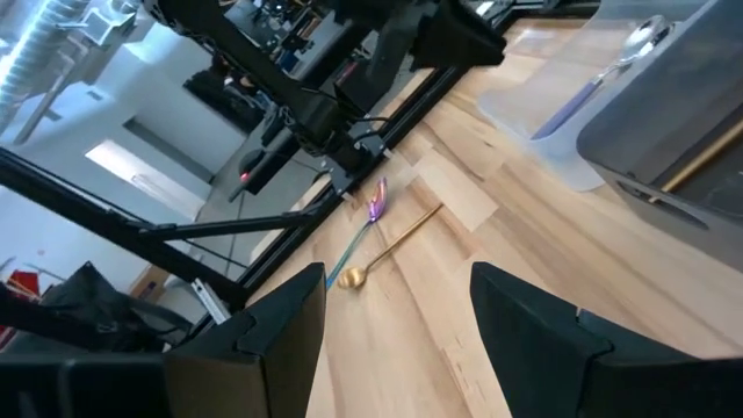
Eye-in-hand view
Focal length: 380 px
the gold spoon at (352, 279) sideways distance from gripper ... 0.032 m left
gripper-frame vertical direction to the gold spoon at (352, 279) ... down
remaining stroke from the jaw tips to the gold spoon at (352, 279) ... 0.345 m
